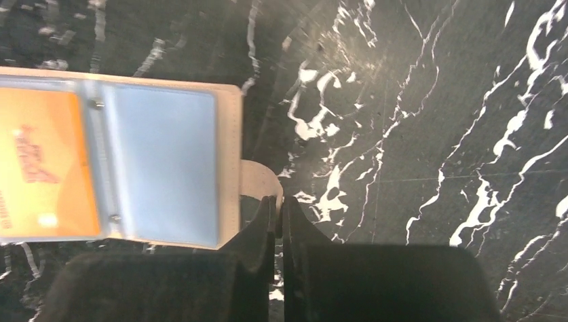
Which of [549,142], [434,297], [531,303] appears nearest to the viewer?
[434,297]

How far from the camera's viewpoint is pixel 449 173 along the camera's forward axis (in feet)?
0.599

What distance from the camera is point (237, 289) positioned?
0.038 meters

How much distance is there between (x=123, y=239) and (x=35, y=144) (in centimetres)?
7.7

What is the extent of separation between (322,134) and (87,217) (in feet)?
0.475

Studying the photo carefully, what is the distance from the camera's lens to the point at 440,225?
0.645 feet

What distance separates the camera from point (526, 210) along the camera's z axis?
19.5cm

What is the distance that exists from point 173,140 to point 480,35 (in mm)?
173

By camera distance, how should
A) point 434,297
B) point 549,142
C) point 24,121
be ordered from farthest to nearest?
1. point 549,142
2. point 24,121
3. point 434,297

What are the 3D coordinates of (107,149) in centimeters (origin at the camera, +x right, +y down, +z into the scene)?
(-9.7, -0.6, 16.1)

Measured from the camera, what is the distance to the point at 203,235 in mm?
183

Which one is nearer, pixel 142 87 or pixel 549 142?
pixel 142 87

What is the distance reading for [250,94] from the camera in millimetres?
161

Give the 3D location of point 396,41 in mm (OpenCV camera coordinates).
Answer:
(59, -62, 153)

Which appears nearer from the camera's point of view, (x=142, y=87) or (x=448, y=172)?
(x=142, y=87)

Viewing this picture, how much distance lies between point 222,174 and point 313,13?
0.323 ft

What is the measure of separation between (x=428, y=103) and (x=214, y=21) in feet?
0.405

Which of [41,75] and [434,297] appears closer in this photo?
[434,297]

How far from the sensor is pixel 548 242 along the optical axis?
20.5 centimetres

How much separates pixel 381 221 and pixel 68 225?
0.193m

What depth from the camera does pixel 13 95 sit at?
142mm

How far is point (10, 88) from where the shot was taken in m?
0.141

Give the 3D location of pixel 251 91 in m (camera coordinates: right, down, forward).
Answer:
(-0.018, -0.038, 0.160)
